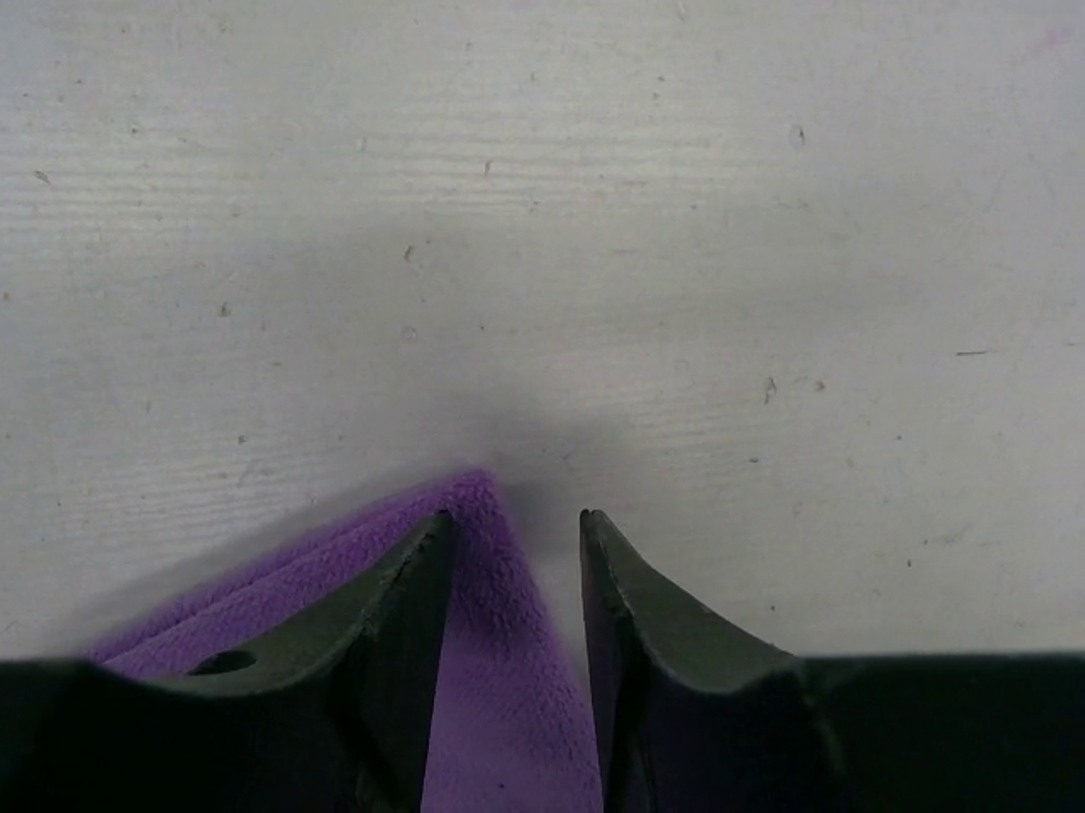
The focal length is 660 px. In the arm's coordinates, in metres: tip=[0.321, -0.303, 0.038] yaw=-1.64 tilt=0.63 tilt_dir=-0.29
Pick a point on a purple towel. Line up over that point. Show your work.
Purple towel: pixel (511, 741)
Where the gripper would land: (505, 482)
Offset right in the picture ≈ 0.001 m
Offset up in the picture ≈ -0.078 m
Picture right, in the arm's axes = (cos(yaw), sin(yaw)) = (cos(-1.64), sin(-1.64)) = (-0.069, -0.998)
Picture up, in the arm's axes = (-sin(yaw), cos(yaw)) = (0.998, -0.069)
Move = offset right × picture right + offset up × picture up = 0.001 × (-0.069, -0.998) + (-0.078) × (0.998, -0.069) = (-0.078, 0.004) m
Goal = tip + move = (0.321, -0.303) + (-0.078, 0.004) = (0.243, -0.299) m
Length of the move = √((-0.078)² + 0.004²) = 0.078 m
Lined up before moving (within 0.02 m)? 0.078 ≥ 0.02, so no
